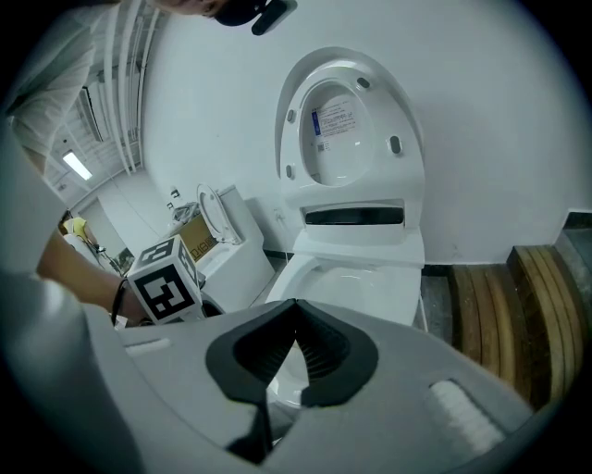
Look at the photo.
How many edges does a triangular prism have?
Nine
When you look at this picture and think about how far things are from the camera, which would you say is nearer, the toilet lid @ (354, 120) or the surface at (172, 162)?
the toilet lid @ (354, 120)
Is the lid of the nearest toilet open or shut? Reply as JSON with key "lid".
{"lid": "open"}
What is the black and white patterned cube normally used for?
Visual position tracking
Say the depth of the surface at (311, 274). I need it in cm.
around 49.9 cm
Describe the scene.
A fisheye view looks past a gripper's dark jaws toward a white fixture against a plain white wall. Brown slatted steps are on the right, and a similar white unit stands further back on the left. Someone's arm is near a cube with black and white markers, and another person in yellow is in the background.
